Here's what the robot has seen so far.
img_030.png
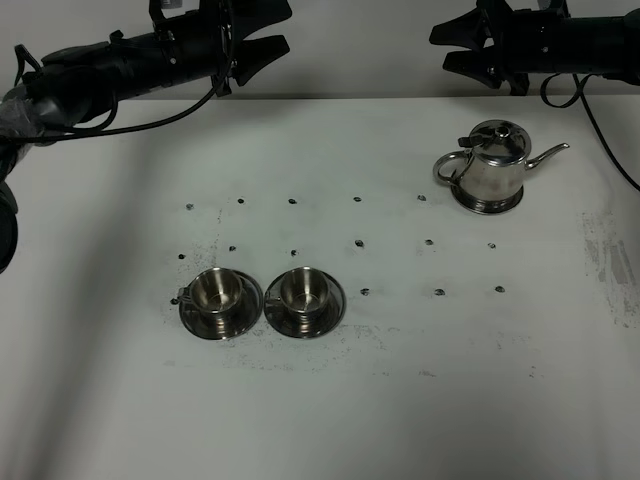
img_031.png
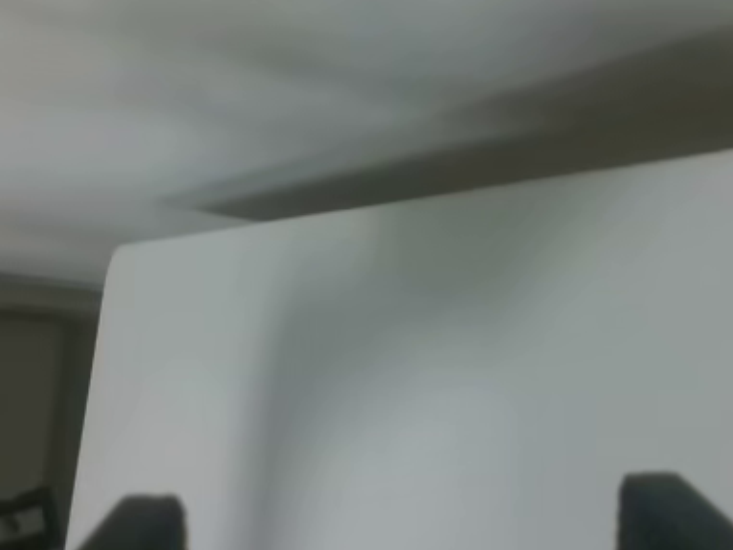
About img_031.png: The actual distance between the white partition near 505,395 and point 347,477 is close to 11.4 cm.
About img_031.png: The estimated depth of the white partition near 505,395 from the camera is 39.3 cm.
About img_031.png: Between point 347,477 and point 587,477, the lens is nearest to point 587,477.
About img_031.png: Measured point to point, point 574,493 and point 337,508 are 15.5 cm apart.
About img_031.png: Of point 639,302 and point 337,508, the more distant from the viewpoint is point 337,508.
